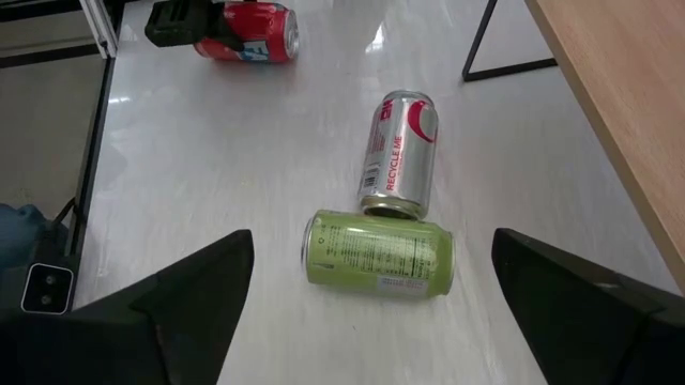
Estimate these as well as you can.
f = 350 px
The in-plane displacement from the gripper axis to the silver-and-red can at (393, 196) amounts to 3.2 cm right and 5.0 cm down.
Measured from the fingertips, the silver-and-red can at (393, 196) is 18.6 cm away.
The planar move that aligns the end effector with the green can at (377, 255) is 1.7 cm right and 8.7 cm down.
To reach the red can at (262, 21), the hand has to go left.
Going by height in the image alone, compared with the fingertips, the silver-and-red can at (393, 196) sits higher.
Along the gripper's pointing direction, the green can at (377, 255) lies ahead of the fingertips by 14.3 cm.
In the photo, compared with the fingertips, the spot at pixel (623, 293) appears lower.
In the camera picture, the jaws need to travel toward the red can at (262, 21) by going up.
